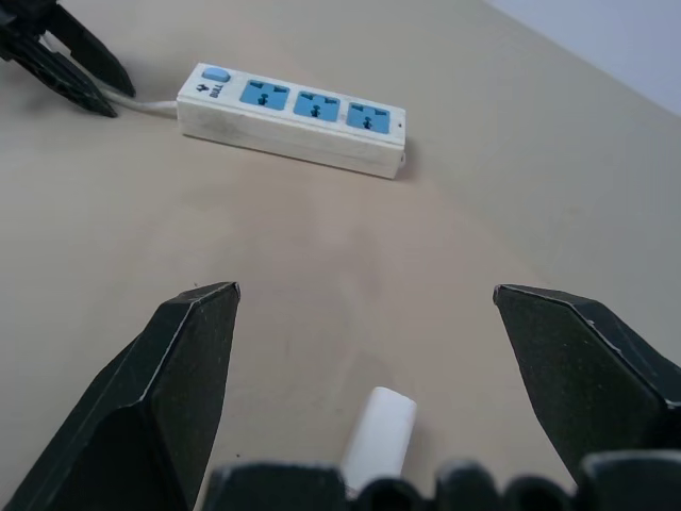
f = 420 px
Q: What distance is pixel (268, 150) from the camera at? Don't use digits.
A: Three hundred thirty-six millimetres.
Q: closer to camera: pixel (192, 296) or pixel (392, 295)?
A: Pixel (192, 296).
Q: Estimate the distance that separates pixel (192, 296) and pixel (251, 147). Don't use digits.
A: Two hundred seventy millimetres.
Q: How far from the camera would you say pixel (366, 413) is? Don't use digits.
A: Two hundred twelve millimetres.
